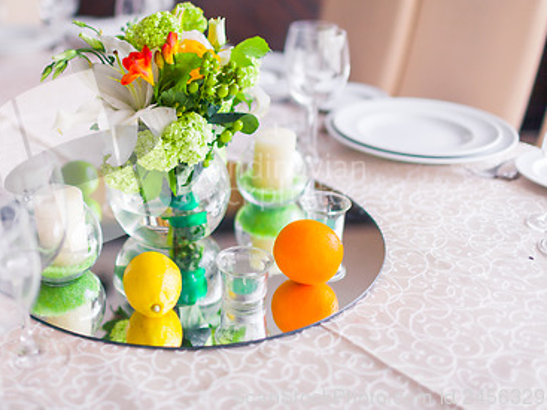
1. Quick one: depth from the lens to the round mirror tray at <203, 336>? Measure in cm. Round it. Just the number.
99
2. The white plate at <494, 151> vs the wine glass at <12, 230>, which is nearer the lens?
wine glass
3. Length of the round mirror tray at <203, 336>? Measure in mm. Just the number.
388
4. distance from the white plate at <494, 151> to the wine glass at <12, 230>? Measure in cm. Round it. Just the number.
72
